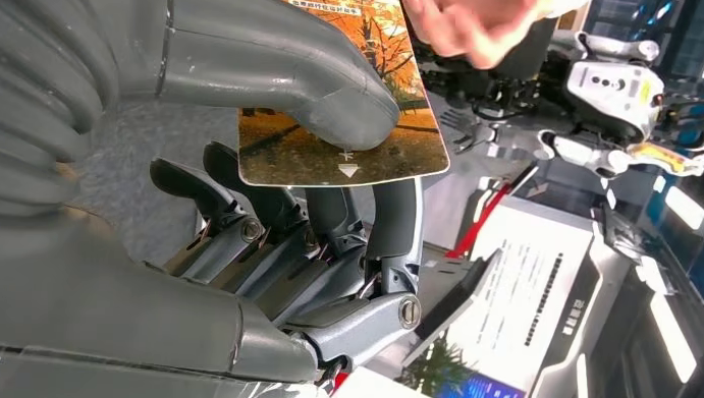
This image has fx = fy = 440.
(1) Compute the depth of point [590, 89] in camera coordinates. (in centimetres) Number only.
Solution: 180.9
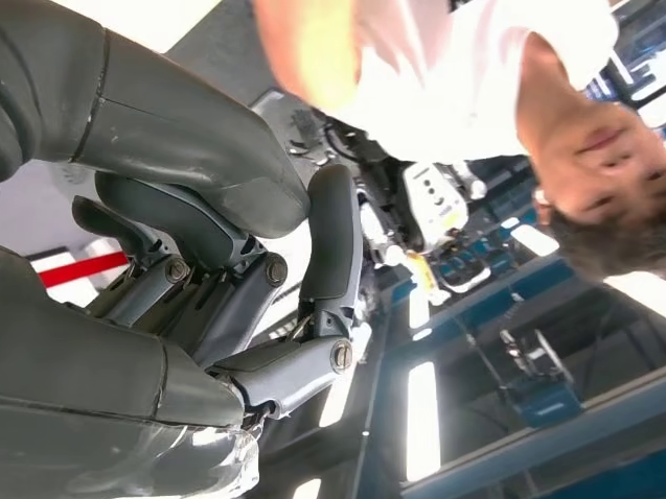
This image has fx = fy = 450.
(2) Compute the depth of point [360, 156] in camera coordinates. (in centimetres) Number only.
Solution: 211.4
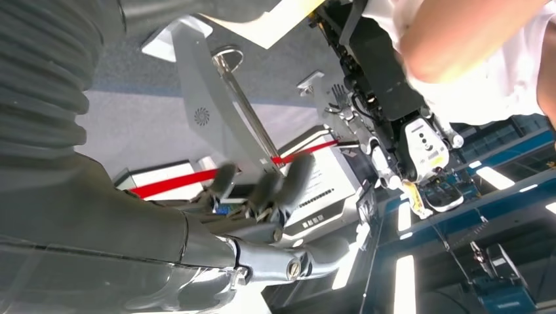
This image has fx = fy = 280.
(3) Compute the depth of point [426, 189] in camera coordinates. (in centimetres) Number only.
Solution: 197.9
